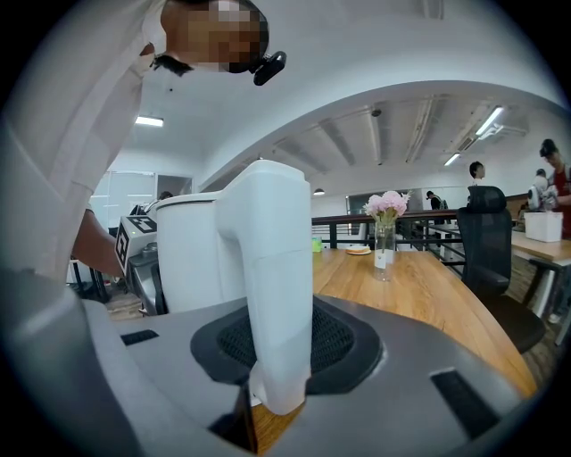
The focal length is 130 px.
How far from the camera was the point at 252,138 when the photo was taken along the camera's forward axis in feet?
5.871

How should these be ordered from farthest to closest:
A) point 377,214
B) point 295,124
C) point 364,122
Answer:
point 364,122
point 295,124
point 377,214

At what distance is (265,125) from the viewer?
162.1cm

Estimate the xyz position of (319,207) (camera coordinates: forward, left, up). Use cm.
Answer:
(704.9, -180.9, 106.6)

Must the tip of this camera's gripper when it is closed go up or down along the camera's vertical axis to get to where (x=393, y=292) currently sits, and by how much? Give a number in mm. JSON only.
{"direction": "down", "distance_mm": 133}

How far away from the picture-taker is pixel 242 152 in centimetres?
197.7

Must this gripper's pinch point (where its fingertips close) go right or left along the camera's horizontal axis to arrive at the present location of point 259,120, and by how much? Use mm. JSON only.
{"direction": "left", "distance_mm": 400}

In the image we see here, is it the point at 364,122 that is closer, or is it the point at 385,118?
the point at 385,118

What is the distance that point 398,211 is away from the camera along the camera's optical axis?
325 millimetres

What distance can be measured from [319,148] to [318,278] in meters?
5.110

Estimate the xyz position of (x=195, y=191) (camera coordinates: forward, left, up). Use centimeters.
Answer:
(311.3, 237.9, 95.0)

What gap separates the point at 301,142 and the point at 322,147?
86.6cm

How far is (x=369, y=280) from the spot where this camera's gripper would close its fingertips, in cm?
44.2

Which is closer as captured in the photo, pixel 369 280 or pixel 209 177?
pixel 369 280

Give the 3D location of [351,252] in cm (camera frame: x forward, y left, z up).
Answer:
(75.2, -39.4, -14.8)

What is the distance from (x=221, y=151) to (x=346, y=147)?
13.950 ft

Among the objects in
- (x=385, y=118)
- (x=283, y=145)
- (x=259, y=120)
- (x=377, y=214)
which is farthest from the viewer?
(x=283, y=145)

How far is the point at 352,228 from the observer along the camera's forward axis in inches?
247.44

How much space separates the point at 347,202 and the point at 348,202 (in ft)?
0.327

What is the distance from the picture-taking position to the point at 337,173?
625.2 centimetres

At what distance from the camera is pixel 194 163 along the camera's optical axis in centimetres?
297.9

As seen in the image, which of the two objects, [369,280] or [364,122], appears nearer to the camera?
[369,280]

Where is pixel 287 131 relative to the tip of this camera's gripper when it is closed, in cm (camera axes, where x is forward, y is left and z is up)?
(143.1, -2.9, 129.8)

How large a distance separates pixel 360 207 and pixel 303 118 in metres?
5.929

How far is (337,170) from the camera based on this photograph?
624.9 cm

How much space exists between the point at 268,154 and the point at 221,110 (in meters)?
2.479

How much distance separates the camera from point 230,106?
2.228m
